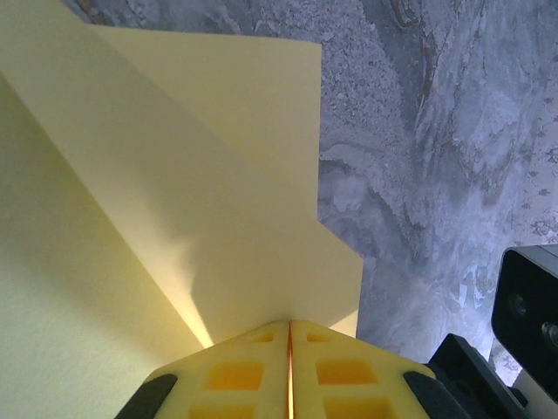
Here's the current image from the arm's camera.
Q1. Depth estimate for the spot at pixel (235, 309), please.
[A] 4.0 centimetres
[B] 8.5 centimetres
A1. [B] 8.5 centimetres

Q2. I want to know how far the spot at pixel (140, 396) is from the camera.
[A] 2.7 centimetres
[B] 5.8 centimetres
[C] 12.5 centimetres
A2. [B] 5.8 centimetres

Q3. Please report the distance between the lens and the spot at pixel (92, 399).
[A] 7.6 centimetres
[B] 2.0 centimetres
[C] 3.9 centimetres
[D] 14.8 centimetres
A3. [A] 7.6 centimetres

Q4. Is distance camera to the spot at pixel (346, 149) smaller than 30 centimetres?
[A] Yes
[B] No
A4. [A] Yes

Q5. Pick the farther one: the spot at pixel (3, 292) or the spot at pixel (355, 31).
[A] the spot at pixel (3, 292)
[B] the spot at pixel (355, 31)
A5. [B] the spot at pixel (355, 31)

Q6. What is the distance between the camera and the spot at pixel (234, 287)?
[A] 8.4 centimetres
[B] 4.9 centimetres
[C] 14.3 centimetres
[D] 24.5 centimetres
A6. [A] 8.4 centimetres

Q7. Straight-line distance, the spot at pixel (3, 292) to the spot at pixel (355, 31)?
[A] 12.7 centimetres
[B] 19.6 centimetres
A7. [A] 12.7 centimetres

